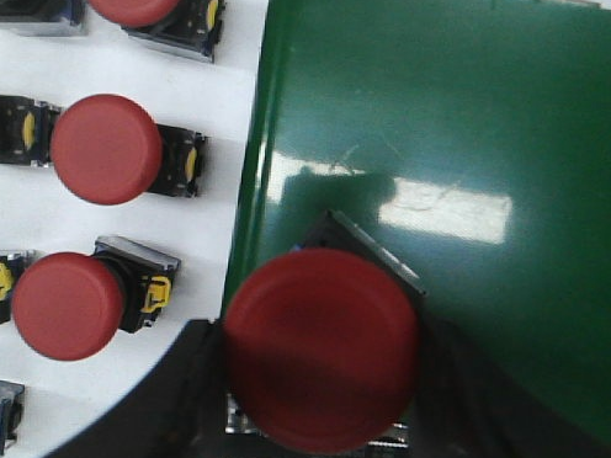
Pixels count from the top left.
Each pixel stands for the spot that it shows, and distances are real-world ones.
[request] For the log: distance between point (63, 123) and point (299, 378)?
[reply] 14 centimetres
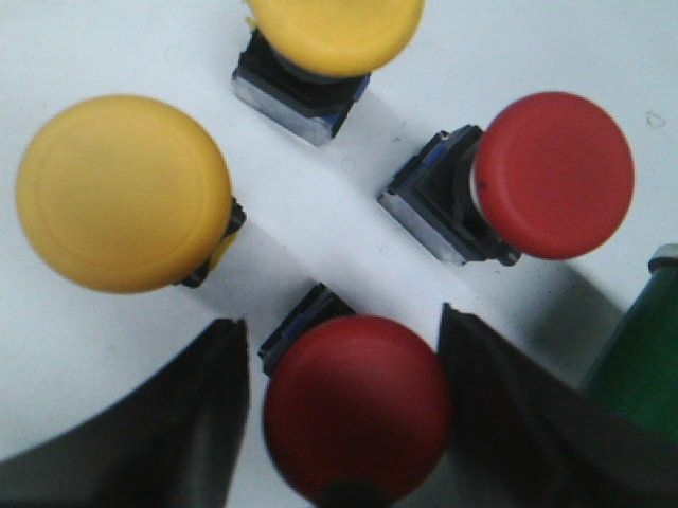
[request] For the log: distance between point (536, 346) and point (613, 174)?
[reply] 10 centimetres
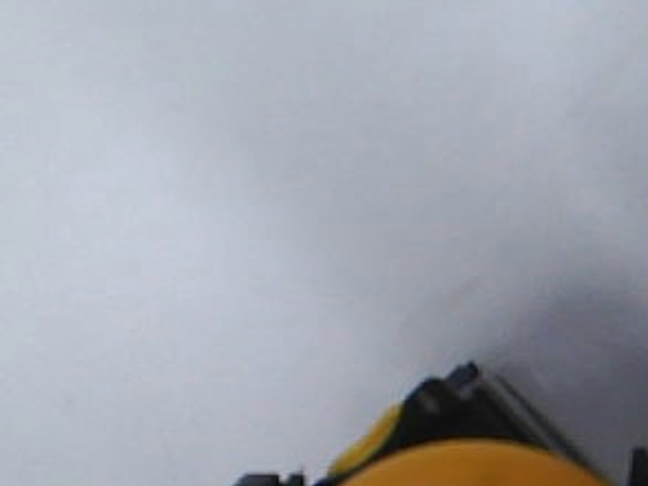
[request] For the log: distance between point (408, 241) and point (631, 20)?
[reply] 5 centimetres
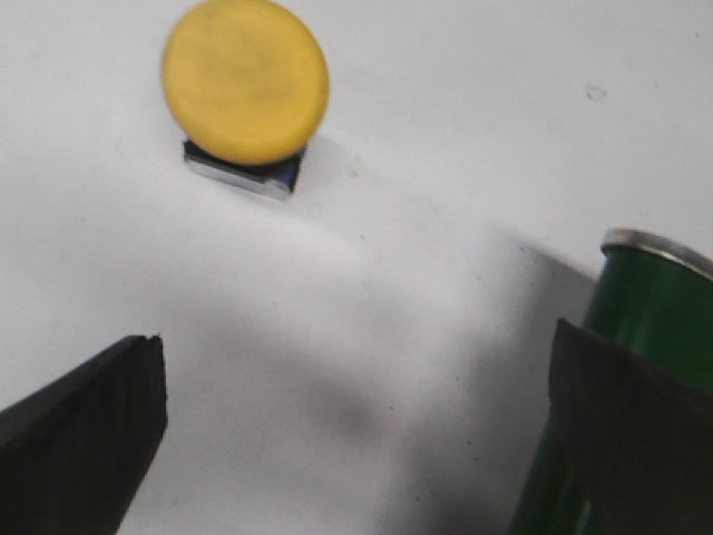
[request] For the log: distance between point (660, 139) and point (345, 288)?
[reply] 15 centimetres
